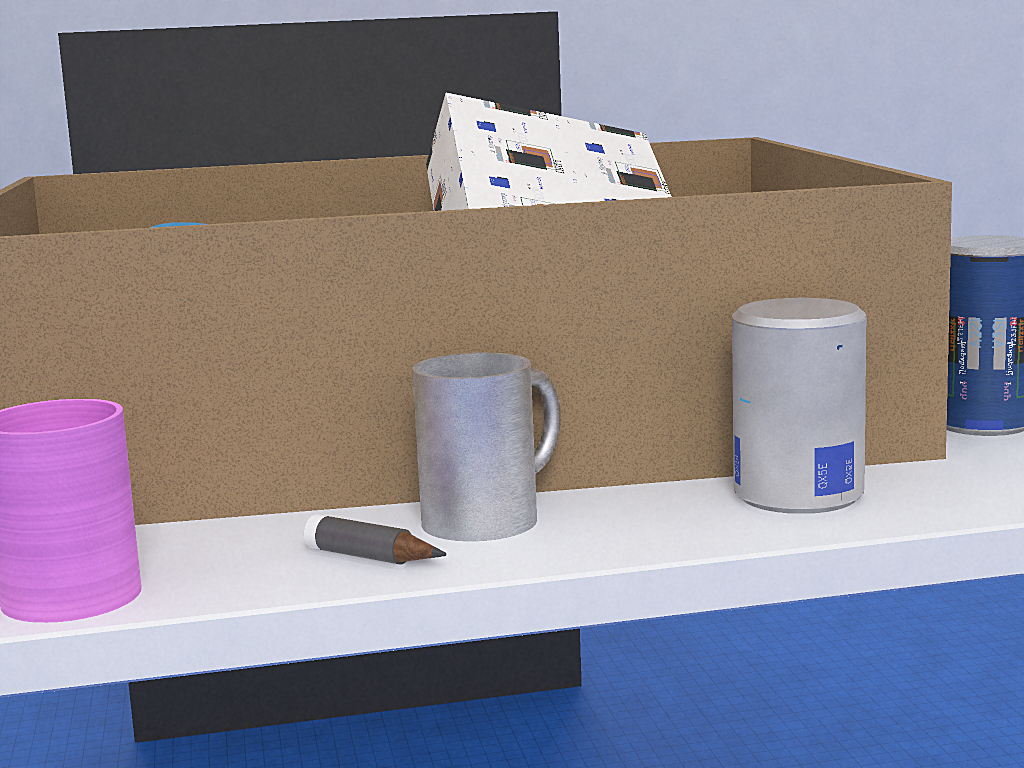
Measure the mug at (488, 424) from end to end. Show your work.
True size ≈ 11.0 cm
Edge pixels: (484, 353), (495, 539)
Size in pixels = sqrt((495 - 484)^2 + (539 - 353)^2) = 186 px
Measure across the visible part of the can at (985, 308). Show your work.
True size ≈ 12.9 cm
Edge pixels: (985, 235), (985, 435)
Size in pixels = 435 - 235 = 200 px
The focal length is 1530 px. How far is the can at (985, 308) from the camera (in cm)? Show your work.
Distance from the camera = focal length * true size / size in pixels = 1530 * 12.9 / 200 = 98.7 cm
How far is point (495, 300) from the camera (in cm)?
88.4
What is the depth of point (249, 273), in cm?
86.1
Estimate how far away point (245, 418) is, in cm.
87.9
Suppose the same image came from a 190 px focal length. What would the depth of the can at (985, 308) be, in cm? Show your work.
Distance from the camera = focal length * true size / size in pixels = 190 * 12.9 / 200 = 12.3 cm
